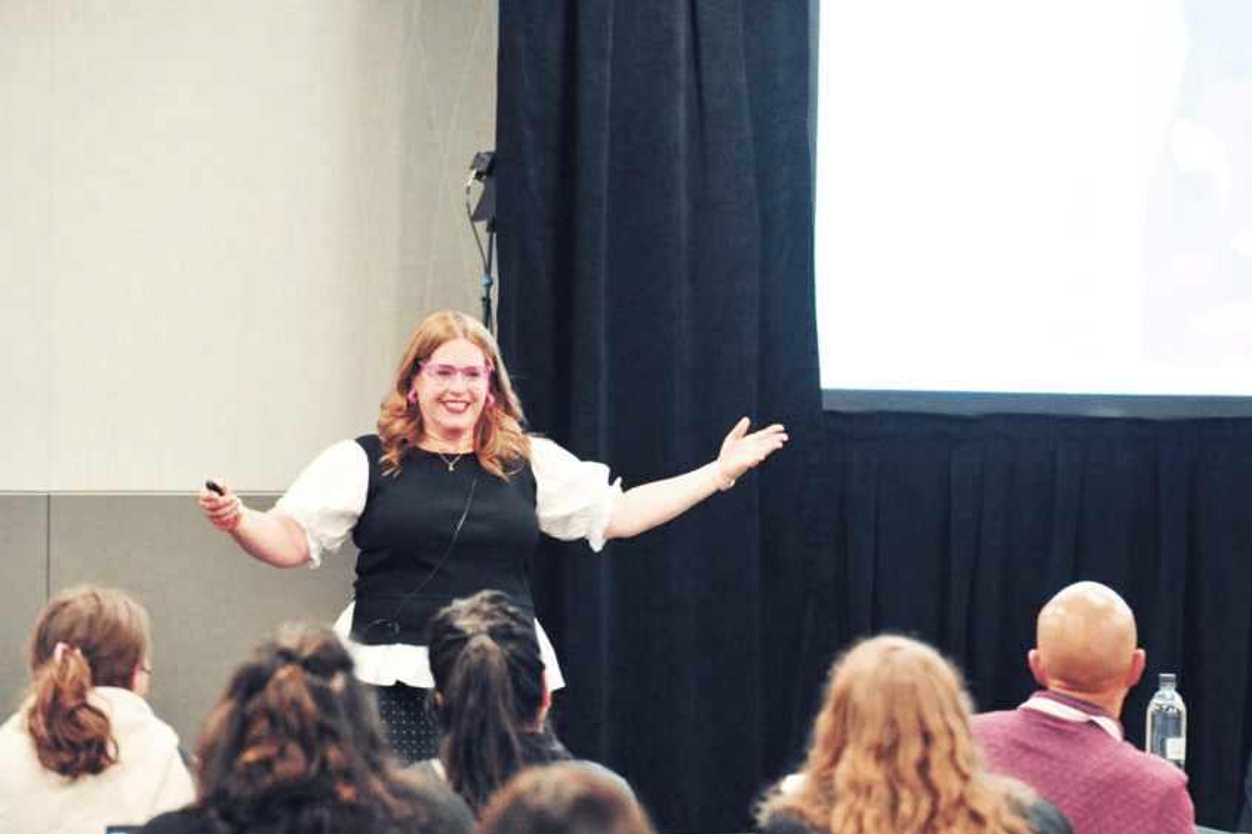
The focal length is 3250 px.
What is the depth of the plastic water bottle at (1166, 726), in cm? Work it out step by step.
Endpoints: (1169, 672), (1167, 760)
True size ~ 22.1 cm
Size in pixels = sqrt((1169 - 1167)**2 + (760 - 672)**2) = 88 px
Distance = focal length * true size / size in pixels = 3250 * 22.1 / 88 = 816.2 cm
